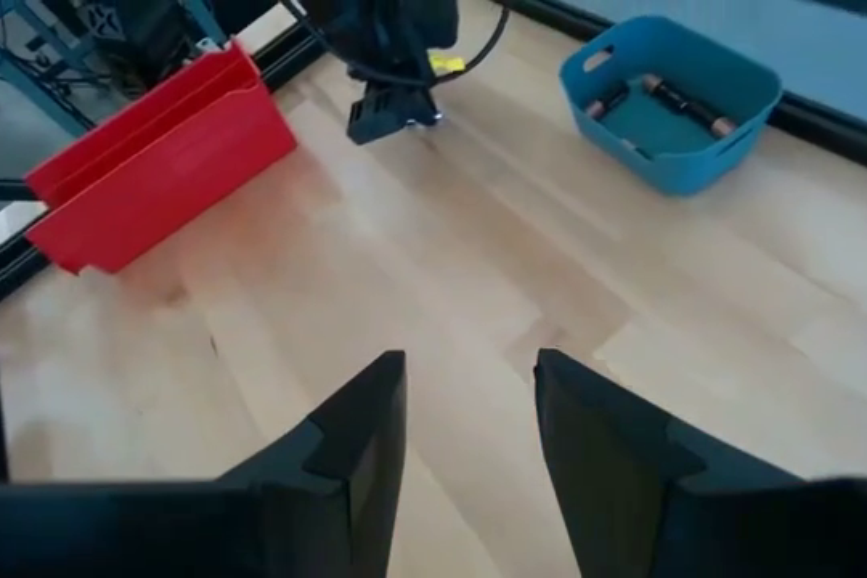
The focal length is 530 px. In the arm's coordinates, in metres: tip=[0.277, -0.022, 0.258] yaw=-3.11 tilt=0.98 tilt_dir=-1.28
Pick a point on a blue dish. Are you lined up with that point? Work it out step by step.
Blue dish: at (668, 98)
Where the gripper would land, going straight down: (604, 539)
Gap right in the image ≈ 0.117 m
Gap up in the image ≈ 0.337 m
Image right, in the arm's axes = (cos(yaw), sin(yaw)) = (cos(-3.11), sin(-3.11)) = (-1.000, -0.032)
Image up, in the arm's axes = (-sin(yaw), cos(yaw)) = (0.032, -1.000)
Move = gap right × image right + gap up × image up = 0.117 × (-1.000, -0.032) + 0.337 × (0.032, -1.000) = (-0.106, -0.341) m
New position = tip + move = (0.277, -0.022) + (-0.106, -0.341) = (0.171, -0.363) m
Length of the move = √((-0.106)² + (-0.341)²) = 0.357 m
Lined up (within 0.02 m)? 0.357 ≥ 0.02, so no
